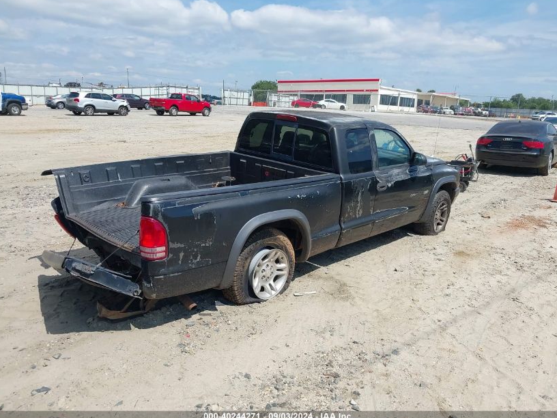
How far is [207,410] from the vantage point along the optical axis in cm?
301

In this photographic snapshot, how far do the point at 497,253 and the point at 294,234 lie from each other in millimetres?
3295

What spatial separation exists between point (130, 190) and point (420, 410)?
3793mm

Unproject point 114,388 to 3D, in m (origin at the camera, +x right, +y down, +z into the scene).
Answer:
(-1.18, 1.29, 3.18)

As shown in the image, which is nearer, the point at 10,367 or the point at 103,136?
the point at 10,367

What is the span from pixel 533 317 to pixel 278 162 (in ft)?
10.6

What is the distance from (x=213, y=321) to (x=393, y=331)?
1.68m

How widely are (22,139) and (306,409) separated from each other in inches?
655

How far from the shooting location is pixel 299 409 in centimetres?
307

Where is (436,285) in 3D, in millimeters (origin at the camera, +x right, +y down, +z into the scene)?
(1841, 894, 5117)

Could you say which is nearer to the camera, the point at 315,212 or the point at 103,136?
the point at 315,212

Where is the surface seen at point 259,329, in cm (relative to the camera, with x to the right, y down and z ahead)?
(-17, 110, 403)

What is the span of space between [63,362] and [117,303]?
0.82 meters

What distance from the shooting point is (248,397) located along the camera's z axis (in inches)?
124

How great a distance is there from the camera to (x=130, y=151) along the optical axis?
1405 centimetres

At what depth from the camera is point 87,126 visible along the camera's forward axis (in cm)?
2173

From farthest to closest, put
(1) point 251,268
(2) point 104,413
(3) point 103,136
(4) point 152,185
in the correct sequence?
(3) point 103,136 > (4) point 152,185 > (1) point 251,268 > (2) point 104,413

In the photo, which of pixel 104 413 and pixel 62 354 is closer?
pixel 104 413

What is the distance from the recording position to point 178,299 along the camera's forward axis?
14.5ft

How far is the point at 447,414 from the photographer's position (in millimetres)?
3086

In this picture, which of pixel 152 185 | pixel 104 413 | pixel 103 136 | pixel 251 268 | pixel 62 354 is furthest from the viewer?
pixel 103 136

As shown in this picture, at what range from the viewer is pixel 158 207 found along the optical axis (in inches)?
135

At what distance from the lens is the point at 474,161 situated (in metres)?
10.9
